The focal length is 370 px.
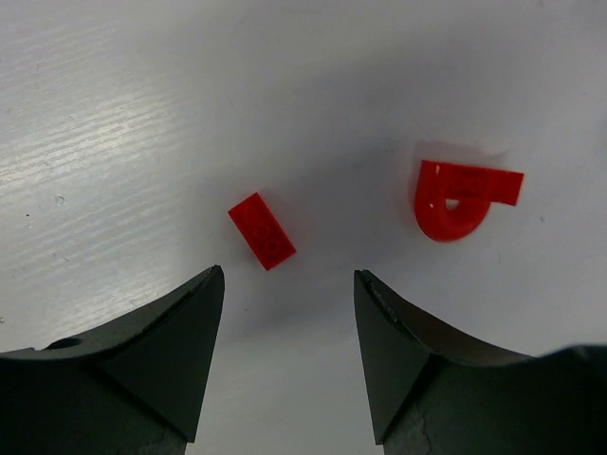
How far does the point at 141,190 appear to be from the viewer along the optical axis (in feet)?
0.532

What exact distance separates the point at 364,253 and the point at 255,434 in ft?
0.392

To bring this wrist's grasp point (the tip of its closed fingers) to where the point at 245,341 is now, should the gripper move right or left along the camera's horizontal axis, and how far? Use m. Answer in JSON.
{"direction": "left", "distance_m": 0.023}

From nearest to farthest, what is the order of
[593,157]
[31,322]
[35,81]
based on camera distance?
[35,81] → [31,322] → [593,157]

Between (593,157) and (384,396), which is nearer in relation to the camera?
(384,396)

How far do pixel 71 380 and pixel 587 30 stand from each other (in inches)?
9.46

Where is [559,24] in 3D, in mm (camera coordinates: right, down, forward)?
(121, -97, 173)

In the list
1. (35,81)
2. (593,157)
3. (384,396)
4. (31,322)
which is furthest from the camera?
(593,157)

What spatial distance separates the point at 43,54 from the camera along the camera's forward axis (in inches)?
5.62

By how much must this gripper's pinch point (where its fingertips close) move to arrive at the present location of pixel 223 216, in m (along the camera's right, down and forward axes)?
(-0.030, -0.024, 0.022)

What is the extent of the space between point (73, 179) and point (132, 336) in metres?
0.109

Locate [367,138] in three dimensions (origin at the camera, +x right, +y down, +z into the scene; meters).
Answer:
(0.030, -0.042, 0.173)

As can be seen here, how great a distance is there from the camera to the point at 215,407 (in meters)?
0.198

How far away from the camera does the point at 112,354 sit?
65mm

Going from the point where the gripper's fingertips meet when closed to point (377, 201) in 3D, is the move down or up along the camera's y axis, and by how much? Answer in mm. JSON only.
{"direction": "up", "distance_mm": 32}

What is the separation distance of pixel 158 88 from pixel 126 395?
12.5 centimetres

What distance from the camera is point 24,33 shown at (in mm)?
140

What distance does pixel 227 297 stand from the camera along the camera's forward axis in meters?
0.182

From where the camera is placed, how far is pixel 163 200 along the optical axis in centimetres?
16.5

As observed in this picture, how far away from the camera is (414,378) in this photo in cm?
6.8

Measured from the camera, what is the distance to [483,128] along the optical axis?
18.1 cm

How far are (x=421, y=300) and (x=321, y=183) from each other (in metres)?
0.086

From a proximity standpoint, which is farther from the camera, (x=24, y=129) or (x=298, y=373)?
(x=298, y=373)

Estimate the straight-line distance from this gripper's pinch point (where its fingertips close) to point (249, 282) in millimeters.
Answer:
39

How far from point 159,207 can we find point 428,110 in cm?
13.2

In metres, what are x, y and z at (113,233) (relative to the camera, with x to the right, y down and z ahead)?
(-0.084, 0.002, 0.165)

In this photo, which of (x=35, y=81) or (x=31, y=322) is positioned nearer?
(x=35, y=81)
